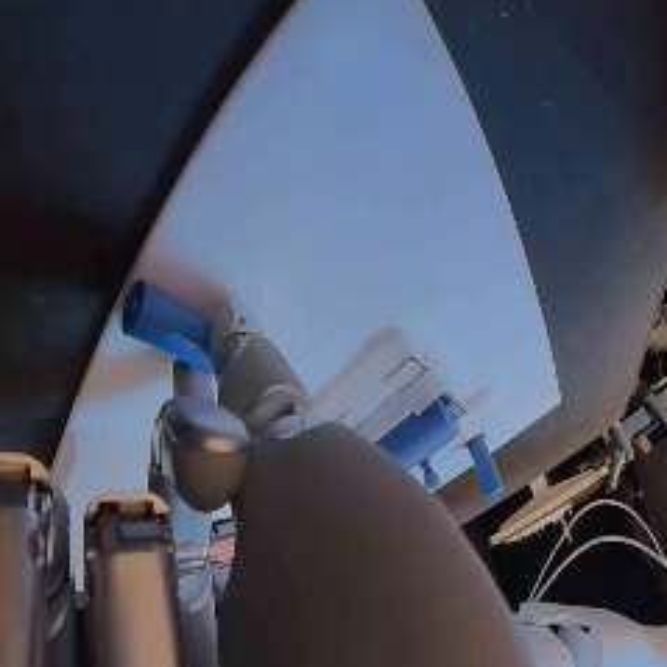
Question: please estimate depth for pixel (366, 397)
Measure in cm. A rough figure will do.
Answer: 19

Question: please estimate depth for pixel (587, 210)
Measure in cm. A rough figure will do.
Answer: 18

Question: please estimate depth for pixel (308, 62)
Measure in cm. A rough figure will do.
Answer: 9

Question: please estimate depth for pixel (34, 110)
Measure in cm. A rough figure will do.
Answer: 7

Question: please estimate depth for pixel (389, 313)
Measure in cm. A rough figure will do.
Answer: 17

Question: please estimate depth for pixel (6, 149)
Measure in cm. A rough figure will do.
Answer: 7

